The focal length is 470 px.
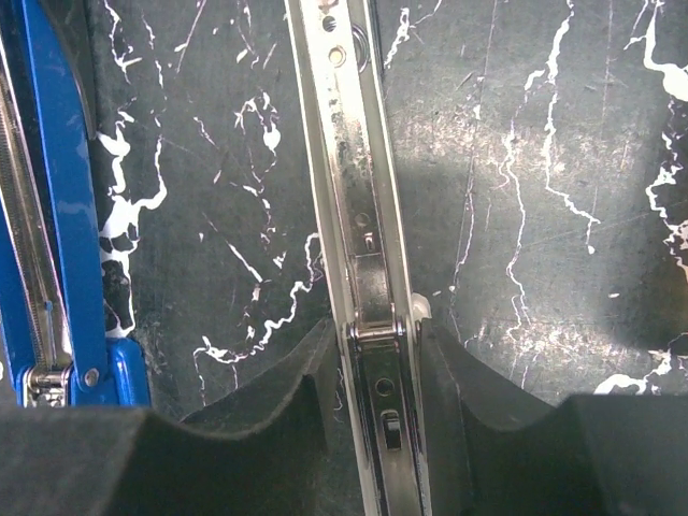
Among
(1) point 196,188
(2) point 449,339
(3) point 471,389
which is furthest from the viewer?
(1) point 196,188

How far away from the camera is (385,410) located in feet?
0.482

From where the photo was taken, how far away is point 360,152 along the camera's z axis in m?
0.149

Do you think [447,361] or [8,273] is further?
[8,273]

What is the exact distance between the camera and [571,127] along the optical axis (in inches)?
5.66

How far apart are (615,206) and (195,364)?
159 millimetres

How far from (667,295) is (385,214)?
98 mm

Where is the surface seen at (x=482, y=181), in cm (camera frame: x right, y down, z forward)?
(4.6, -2.5, 15.1)

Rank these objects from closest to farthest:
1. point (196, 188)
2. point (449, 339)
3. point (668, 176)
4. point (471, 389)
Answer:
point (471, 389) < point (449, 339) < point (668, 176) < point (196, 188)

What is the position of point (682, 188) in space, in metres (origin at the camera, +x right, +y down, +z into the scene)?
(0.109, -0.022, 0.140)

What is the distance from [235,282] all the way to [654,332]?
0.481 ft

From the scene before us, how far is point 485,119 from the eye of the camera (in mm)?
148

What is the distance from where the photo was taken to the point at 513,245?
0.153 metres

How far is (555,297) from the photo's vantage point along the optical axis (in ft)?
0.501

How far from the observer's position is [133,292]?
0.180 metres

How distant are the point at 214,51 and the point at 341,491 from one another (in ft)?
0.542

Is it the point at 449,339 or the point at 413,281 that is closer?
the point at 449,339

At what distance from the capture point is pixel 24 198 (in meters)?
0.153

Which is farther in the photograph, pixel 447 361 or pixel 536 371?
pixel 536 371

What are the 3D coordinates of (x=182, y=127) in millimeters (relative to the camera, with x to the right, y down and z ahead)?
(-55, -45, 167)

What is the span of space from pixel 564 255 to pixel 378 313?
0.217ft

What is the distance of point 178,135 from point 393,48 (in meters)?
0.079

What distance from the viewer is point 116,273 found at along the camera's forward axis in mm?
179
